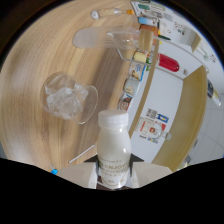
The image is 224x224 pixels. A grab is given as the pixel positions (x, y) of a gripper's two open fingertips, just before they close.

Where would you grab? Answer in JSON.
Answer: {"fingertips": [[58, 122], [79, 75]]}

